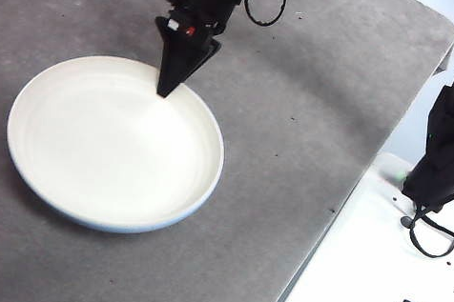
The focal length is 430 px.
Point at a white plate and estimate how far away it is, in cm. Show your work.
Location: (122, 157)
Opposite edges: (21, 91), (207, 196)
Size in pixels = sqrt((207 - 21)^2 + (196 - 91)^2) = 214 px
Real size: about 22.8 cm
Distance = focal length * real size / size in pixels = 430 * 22.8 / 214 = 45.8 cm
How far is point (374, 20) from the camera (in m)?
0.835
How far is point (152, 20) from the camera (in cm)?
69.0
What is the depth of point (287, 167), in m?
0.575
